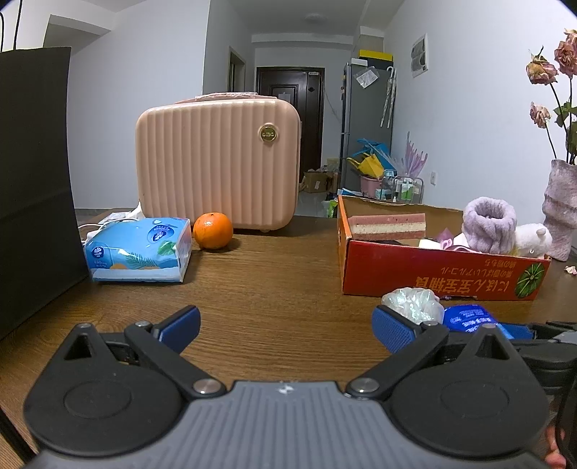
**What's the camera's distance to the surface at x=358, y=194 in feet? Roughly is fine. Leave out the unit.**
9

**What's the camera's distance to the surface at x=463, y=84 in feet? Roughly is fine. Leave out the unit.**
4

**What's the camera's distance to the surface at x=380, y=108 in feet? Roughly is fine. Leave out the unit.**
9

